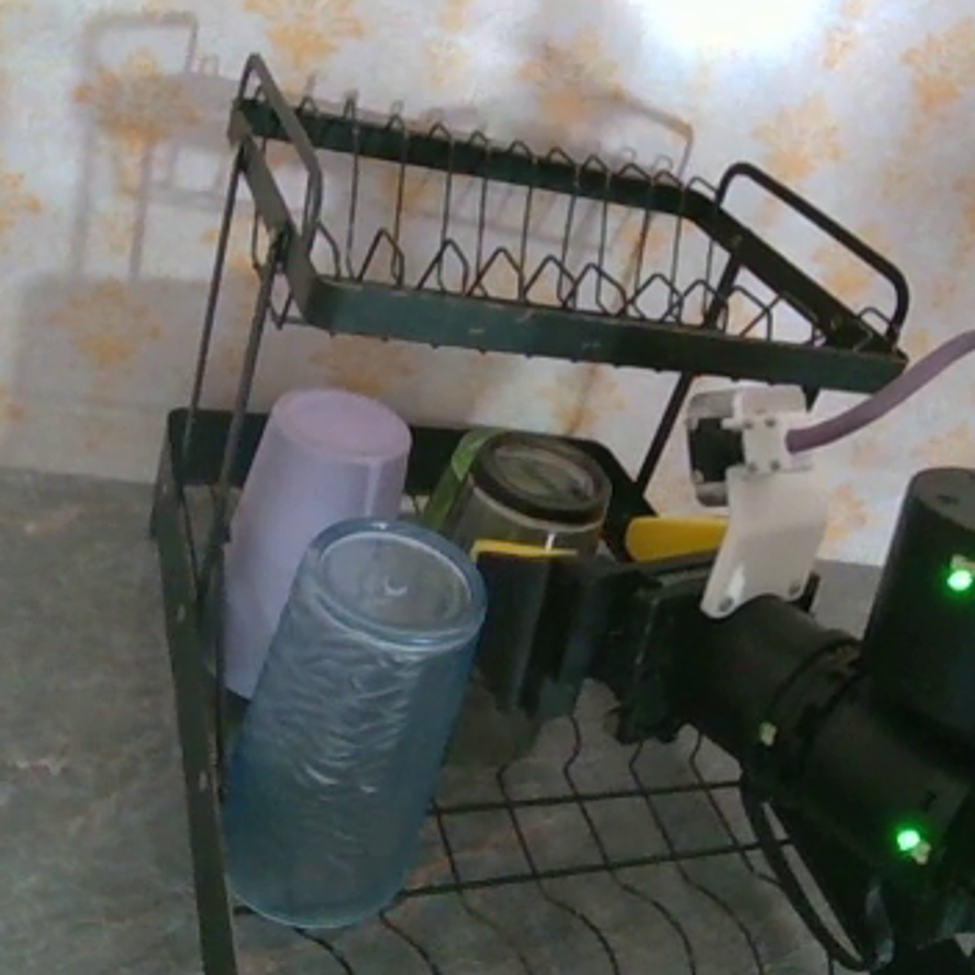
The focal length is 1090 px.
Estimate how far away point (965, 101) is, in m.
0.63
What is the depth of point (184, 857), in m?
0.45
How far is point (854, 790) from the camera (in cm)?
32.4
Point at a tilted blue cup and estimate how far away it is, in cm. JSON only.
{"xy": [358, 721], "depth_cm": 37.4}
